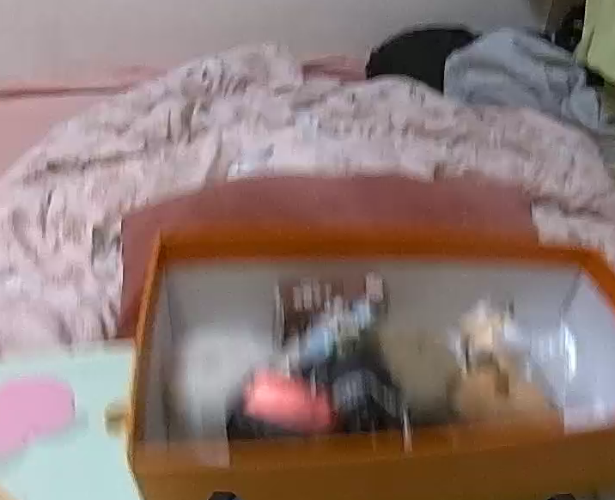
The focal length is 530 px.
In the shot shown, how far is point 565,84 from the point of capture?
1.046 meters

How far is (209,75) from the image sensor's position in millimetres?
1020

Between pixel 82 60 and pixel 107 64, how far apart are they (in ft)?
0.229

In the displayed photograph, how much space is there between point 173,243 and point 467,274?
0.154 meters

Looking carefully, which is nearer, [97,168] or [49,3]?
[97,168]

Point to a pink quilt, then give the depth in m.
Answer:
(239, 134), 0.686 m

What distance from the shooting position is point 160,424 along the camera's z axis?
19.0 centimetres

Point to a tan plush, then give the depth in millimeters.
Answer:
(499,393), 231 millimeters

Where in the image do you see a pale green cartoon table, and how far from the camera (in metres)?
(66, 478), 0.204 metres

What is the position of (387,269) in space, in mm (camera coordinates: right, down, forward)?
(41, 10, 271)

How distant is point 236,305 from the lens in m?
0.267

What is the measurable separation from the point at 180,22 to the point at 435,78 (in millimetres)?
623

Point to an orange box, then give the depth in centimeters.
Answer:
(392, 478), 16.1 centimeters

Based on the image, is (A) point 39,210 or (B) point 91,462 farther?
(A) point 39,210

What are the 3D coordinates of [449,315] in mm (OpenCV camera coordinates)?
(79, 36, 287)

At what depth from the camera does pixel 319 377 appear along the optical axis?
0.216 metres

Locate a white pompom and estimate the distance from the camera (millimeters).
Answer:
(203,364), 231 millimeters

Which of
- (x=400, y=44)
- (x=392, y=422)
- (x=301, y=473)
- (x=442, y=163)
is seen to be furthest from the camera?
(x=400, y=44)

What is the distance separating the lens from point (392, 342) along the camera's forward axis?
0.243 m

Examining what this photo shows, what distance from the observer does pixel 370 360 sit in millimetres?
221

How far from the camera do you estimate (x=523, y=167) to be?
33.66 inches

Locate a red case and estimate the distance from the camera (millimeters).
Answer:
(283,397), 174 millimeters

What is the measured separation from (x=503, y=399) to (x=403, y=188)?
240 millimetres
